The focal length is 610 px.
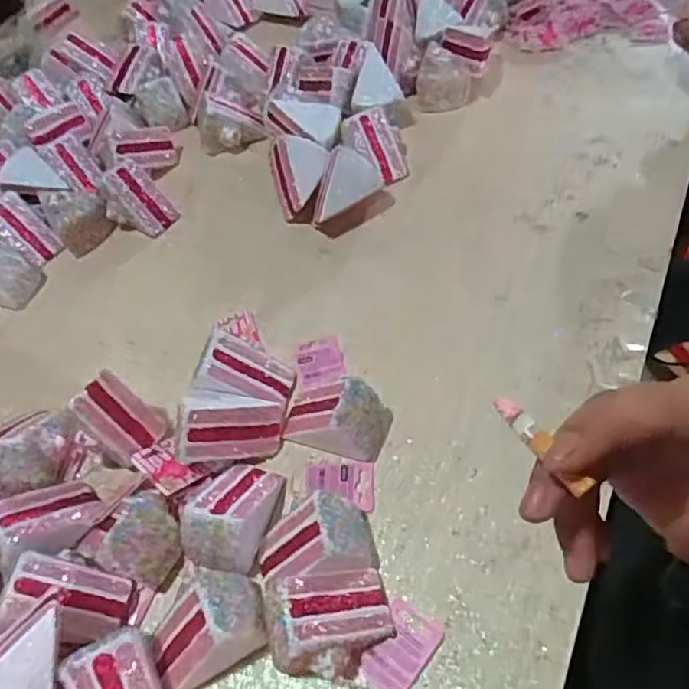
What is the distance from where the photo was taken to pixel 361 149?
71.6 centimetres

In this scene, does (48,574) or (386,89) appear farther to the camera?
(386,89)

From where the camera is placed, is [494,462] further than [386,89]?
No

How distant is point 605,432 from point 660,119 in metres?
0.69

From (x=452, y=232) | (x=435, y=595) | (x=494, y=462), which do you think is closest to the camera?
(x=435, y=595)

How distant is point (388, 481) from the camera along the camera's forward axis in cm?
53.1

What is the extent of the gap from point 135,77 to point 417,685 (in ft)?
2.76

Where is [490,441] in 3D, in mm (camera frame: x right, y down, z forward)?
(130, 86, 540)

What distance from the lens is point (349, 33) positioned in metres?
0.87

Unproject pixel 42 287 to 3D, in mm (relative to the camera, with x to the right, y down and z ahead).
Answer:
(-368, -69, 737)

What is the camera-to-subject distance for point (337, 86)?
77.0 cm

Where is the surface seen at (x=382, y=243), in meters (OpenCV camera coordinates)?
(0.045, -0.120, 0.714)

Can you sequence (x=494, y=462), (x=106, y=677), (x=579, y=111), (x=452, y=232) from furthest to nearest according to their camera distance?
(x=579, y=111) → (x=452, y=232) → (x=494, y=462) → (x=106, y=677)

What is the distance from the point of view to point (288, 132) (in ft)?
2.43

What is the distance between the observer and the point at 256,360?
582 mm

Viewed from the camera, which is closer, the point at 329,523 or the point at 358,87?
the point at 329,523

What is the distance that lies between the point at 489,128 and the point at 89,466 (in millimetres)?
616

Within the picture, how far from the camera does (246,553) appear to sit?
47.7 cm

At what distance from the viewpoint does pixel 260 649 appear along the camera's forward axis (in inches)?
18.15

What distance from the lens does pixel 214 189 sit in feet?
2.56

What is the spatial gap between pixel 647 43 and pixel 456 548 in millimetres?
749

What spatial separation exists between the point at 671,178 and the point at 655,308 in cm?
20.5

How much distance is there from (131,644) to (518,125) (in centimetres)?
71.0
